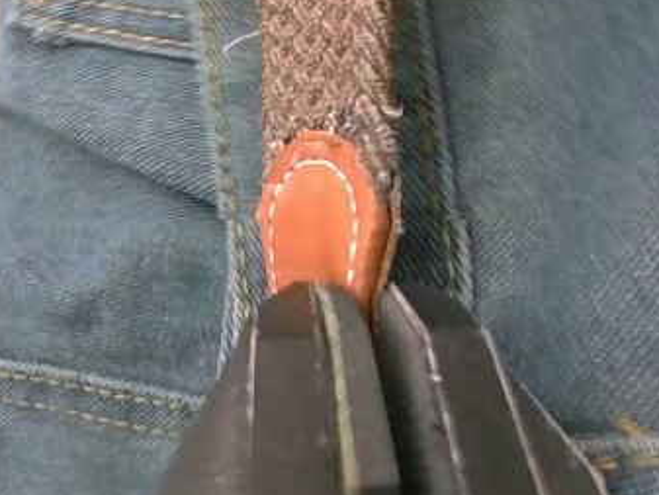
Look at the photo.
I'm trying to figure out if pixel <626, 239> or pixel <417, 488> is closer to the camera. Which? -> pixel <417, 488>
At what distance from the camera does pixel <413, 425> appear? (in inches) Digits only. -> 2.7
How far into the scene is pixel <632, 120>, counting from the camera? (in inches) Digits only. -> 4.0
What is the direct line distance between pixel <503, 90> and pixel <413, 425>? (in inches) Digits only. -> 2.3
